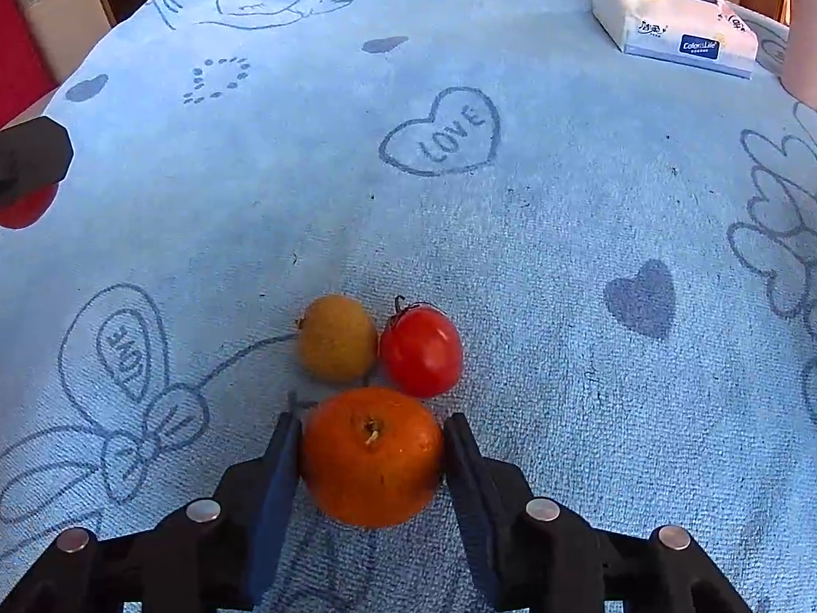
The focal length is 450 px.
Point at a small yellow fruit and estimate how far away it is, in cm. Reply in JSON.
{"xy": [335, 328], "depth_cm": 13.7}
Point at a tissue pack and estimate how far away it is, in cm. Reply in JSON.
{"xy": [671, 13], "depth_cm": 21.1}
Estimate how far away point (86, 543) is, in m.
0.06
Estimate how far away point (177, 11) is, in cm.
30.8
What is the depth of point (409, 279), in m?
0.17
